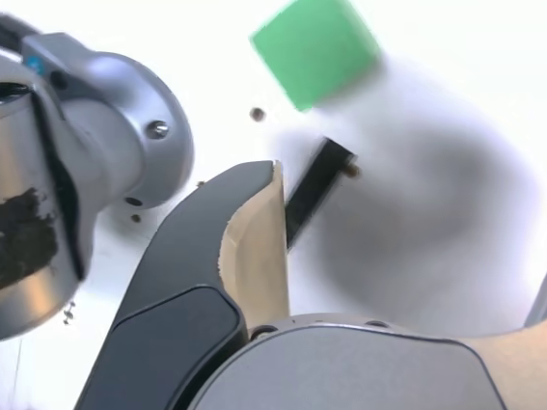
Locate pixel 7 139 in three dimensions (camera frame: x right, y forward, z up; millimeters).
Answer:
(-105, 148, 26)

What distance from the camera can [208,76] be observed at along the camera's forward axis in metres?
0.219

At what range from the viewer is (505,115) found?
18.3cm

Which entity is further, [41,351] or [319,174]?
[41,351]

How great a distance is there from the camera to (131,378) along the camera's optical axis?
62 mm

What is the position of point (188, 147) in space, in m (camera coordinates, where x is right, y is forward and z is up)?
(-0.054, 0.241, 0.037)

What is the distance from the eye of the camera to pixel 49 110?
0.164 meters

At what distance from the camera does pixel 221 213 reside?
0.092 meters

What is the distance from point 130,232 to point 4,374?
37.8 cm

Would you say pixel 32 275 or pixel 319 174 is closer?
pixel 32 275

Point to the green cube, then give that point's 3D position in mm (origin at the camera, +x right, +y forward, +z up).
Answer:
(314, 41), at (17, 154, 68)

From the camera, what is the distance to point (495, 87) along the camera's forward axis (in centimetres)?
17.8

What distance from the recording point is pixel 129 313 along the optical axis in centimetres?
7.3

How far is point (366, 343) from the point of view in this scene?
2.32 inches

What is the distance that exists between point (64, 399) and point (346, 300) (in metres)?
0.431

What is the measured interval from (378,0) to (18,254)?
199 mm

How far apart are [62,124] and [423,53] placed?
0.573 ft

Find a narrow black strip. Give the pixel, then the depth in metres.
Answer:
(311, 193), 0.236 metres

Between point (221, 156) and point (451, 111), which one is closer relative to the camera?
point (451, 111)
